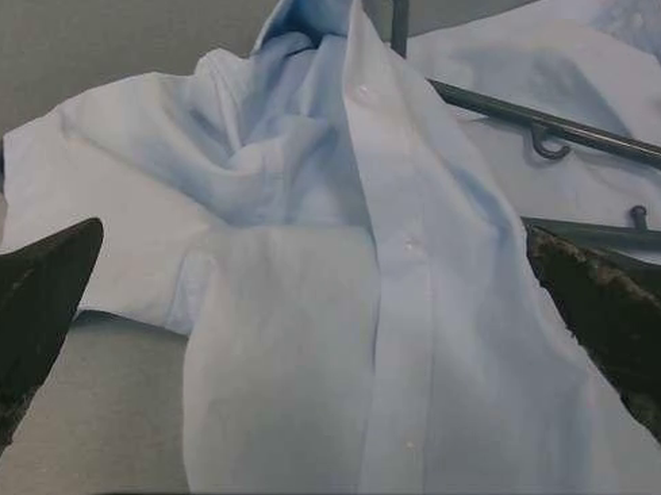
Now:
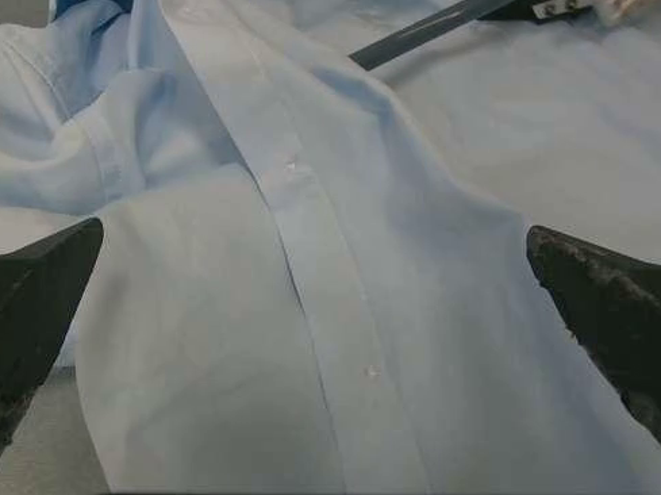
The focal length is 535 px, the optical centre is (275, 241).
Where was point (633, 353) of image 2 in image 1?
on the gripper
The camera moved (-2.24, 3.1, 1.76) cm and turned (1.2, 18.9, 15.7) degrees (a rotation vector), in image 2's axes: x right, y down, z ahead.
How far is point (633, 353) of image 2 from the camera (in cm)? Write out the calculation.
Match in image 1: it moves with the camera, so can't triangulate
Depth: about 9.1 cm
